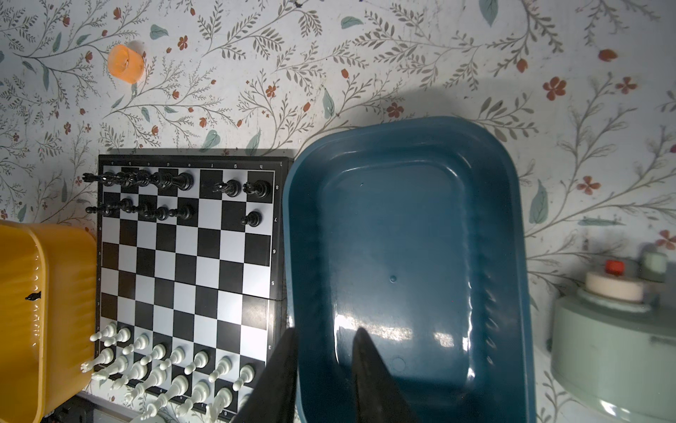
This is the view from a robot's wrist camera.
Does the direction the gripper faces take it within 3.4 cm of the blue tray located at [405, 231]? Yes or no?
No.

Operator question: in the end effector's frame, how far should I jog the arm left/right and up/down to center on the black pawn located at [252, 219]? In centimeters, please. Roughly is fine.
Move 7 cm left and 3 cm down.

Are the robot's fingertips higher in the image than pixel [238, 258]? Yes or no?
No.

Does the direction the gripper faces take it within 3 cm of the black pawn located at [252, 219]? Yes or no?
No.

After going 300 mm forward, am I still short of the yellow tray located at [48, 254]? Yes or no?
No.

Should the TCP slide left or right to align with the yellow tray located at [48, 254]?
I'd say left.

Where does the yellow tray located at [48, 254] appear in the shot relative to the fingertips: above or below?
The yellow tray located at [48, 254] appears above the fingertips in the shot.

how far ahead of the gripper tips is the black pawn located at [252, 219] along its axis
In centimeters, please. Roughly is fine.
Around 15 cm to go.

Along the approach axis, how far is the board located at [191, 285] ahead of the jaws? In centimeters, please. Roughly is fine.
15 cm in the pointing direction.

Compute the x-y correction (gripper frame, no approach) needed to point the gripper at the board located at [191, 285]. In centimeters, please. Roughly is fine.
Move the gripper 16 cm left and 12 cm down.

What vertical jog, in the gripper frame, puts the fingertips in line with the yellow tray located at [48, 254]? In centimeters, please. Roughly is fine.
It's 9 cm down.

